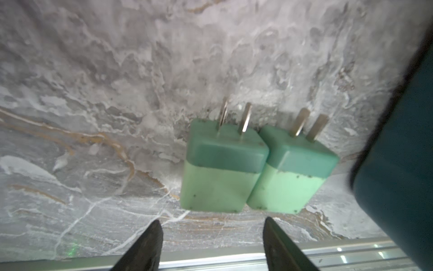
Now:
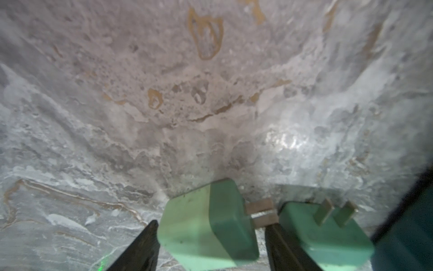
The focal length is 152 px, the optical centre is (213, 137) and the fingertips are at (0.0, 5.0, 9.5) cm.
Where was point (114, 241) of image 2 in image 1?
[91, 193]
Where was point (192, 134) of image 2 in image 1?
[189, 30]
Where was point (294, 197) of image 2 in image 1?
[289, 118]
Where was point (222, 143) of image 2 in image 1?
[221, 45]
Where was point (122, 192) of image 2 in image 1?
[104, 116]
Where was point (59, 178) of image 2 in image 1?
[17, 95]
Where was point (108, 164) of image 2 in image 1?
[86, 72]
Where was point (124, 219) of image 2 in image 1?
[105, 158]
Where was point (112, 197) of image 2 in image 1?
[90, 125]
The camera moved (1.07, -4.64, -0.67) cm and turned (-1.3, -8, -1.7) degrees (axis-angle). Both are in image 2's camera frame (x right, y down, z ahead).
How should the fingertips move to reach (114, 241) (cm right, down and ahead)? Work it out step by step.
In image 1: (91, 193)
Lens distortion: small
Corrected for the turn = (91, 193) rotated by (1.3, 8, 1.7) degrees = (122, 181)
Disparity in y = 181 - 241 = -60 px
Pixels from centre = 181 - 137 = 44 px
Depth = (focal length · move down - pixels from centre · move ahead) / disparity = (152 · (-4.64) - 44 · (-0.67)) / (-60) = (-705.28 - (-29.48)) / (-60) = -675.8 / (-60) = 11.3 cm
Right of the camera ≈ -7.4 cm
Down from the camera ≈ 7.3 cm
Offset = (right, down, depth) - fingertips = (-7.4, 7.3, 11.3) - (0.0, 5.0, 9.5) = (-7.4, 2.3, 1.8) cm
Would the fingertips close on that exact spot? no
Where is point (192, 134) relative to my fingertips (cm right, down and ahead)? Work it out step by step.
In image 1: (189, 30)
Lens distortion: small
Corrected for the turn = (189, 30) rotated by (1.3, 8, 1.7) degrees = (213, 26)
Disparity in y = 26 - 134 = -108 px
Pixels from centre = 26 - 137 = -111 px
Depth = (focal length · move down - pixels from centre · move ahead) / disparity = (152 · (-4.64) - (-111) · (-0.67)) / (-108) = (-705.28 - 74.37) / (-108) = -779.65 / (-108) = 7.2 cm
Right of the camera = (x - centre x) · depth / focal length = (192 - 213) · 7.2 / 152 = -1.0 cm
Down from the camera = (y - centre y) · depth / focal length = (134 - 137) · 7.2 / 152 = -0.1 cm
Offset = (right, down, depth) - fingertips = (-1.0, -0.1, 7.2) - (0.0, 5.0, 9.5) = (-1.0, -5.1, -2.3) cm
Would the fingertips close on that exact spot? no
